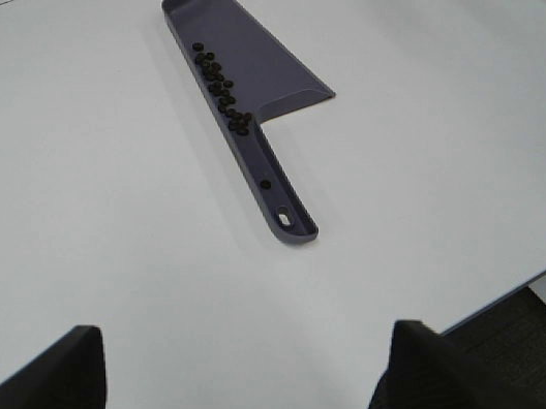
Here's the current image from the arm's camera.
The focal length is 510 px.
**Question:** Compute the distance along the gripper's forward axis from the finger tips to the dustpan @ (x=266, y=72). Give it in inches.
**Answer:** 15.6

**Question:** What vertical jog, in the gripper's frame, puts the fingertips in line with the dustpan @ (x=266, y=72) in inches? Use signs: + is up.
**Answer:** 1.4

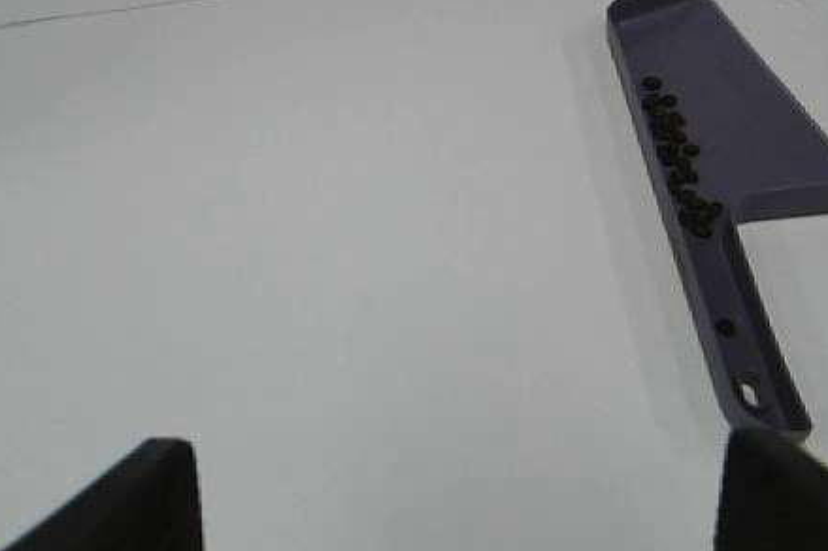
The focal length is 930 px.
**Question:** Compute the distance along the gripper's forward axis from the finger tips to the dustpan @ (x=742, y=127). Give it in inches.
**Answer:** 15.8

